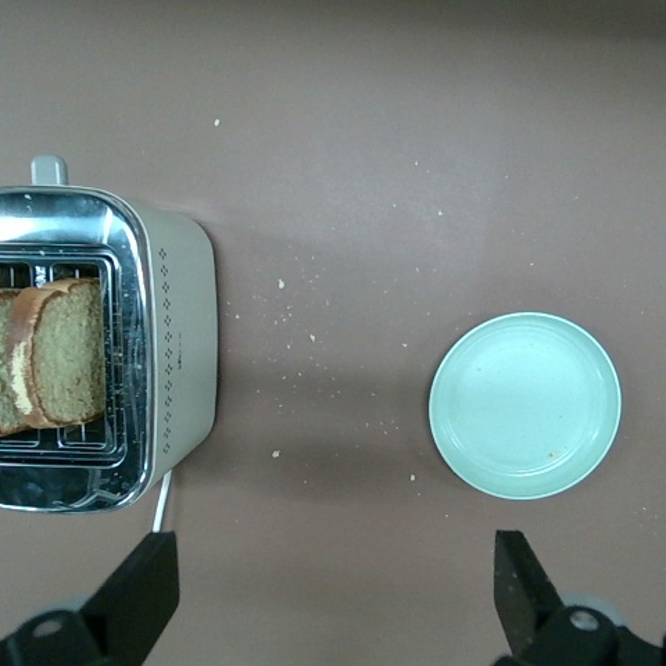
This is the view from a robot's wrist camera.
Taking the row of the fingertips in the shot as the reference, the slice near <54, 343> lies above it.
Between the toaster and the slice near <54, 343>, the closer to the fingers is the slice.
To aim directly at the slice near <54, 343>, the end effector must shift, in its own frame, up.
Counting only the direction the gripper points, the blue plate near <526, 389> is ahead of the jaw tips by 409 mm.
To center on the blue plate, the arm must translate right.
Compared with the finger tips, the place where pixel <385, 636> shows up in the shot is lower.
